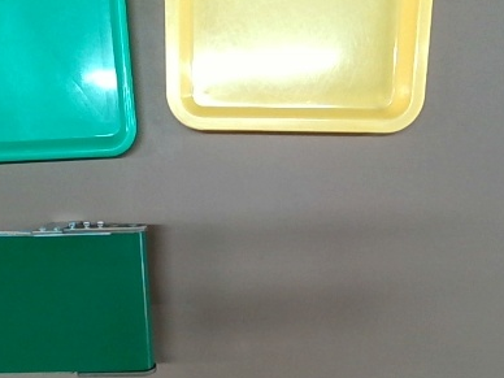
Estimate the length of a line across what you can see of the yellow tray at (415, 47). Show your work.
Actual size ≈ 26.7 cm
Edges: (165, 31), (429, 31)
Size in pixels = 429 − 165 = 264 px
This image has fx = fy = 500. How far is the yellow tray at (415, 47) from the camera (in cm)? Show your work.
Depth = focal length × actual size ÷ size in pixels = 500 × 26.7 ÷ 264 = 50.6 cm
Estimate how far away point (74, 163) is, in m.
0.553
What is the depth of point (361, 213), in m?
0.561
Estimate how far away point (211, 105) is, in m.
0.539
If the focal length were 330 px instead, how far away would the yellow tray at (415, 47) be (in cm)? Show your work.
Depth = focal length × actual size ÷ size in pixels = 330 × 26.7 ÷ 264 = 33.4 cm
